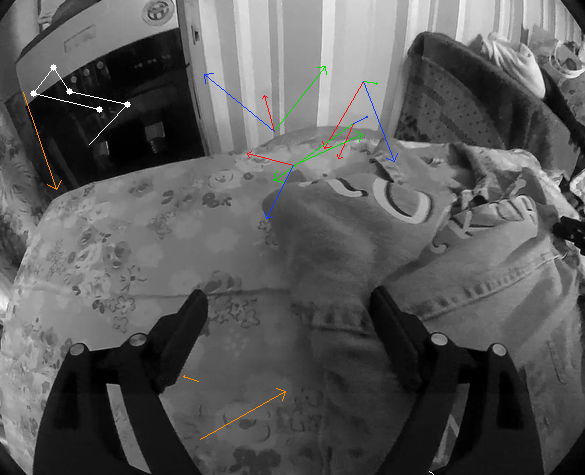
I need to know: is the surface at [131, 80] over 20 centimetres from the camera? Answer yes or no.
yes
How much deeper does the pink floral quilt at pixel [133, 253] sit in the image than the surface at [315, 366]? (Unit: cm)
around 4.7 centimetres
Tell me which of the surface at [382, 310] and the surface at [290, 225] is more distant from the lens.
the surface at [290, 225]
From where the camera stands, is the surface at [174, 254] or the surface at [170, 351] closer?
the surface at [170, 351]
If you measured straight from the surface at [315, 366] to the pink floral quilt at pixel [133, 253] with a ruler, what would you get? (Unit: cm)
around 17.2 centimetres
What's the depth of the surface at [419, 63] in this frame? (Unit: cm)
around 52.9 centimetres
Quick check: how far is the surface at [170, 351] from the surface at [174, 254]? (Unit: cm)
around 12.4 centimetres
